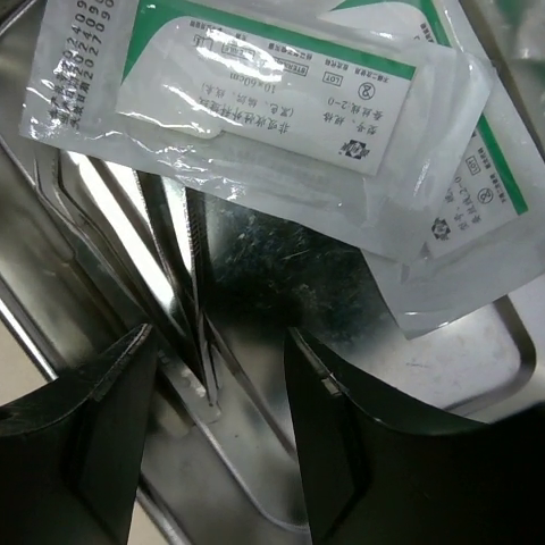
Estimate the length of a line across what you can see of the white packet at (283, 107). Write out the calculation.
True size ≈ 13.1 cm
Edges: (42, 27), (455, 164)
Apparent size = √((455 - 42)² + (164 - 27)²) = 435 px
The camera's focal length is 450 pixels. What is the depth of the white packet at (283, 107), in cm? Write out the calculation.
Distance from the camera = focal length × true size / apparent size = 450 × 13.1 / 435 = 13.6 cm
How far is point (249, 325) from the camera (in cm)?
15.8
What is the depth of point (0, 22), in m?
0.142
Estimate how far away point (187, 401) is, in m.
0.169
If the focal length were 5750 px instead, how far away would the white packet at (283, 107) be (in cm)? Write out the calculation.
Distance from the camera = focal length × true size / apparent size = 5750 × 13.1 / 435 = 173.2 cm
